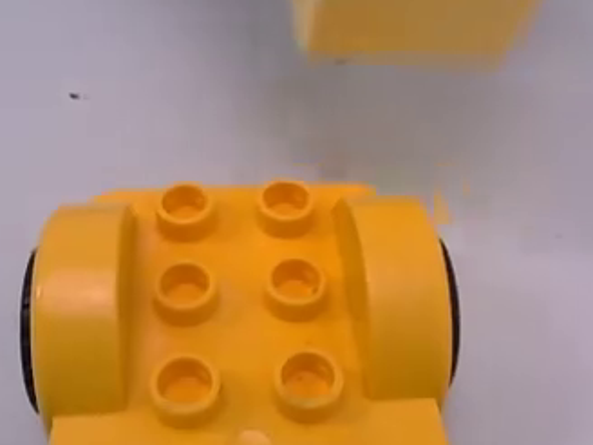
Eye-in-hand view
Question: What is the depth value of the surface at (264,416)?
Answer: Approximately 9.0 cm.

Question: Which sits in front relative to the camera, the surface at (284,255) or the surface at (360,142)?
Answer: The surface at (284,255).

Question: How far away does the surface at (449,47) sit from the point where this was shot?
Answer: Approximately 11.0 cm.

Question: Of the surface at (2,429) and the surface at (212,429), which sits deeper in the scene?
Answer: The surface at (2,429).

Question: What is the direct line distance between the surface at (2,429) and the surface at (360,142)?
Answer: Approximately 9.4 cm.

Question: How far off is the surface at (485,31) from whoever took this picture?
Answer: Approximately 10.9 cm.

